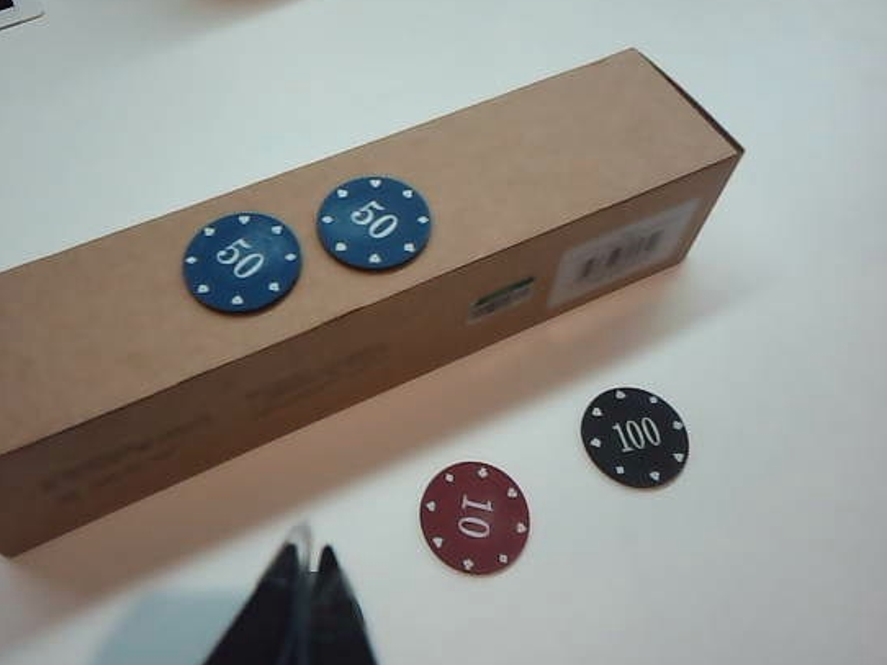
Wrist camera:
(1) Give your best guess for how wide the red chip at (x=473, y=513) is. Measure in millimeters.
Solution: Around 38 millimeters across.
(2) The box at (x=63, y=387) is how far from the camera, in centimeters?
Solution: Roughly 22.1 centimeters from the viewpoint.
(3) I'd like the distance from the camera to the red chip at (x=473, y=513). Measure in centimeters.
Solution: The red chip at (x=473, y=513) sits about 26.4 centimeters away.
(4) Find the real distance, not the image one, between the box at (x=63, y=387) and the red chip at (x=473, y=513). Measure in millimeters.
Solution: Just about 144 millimeters.
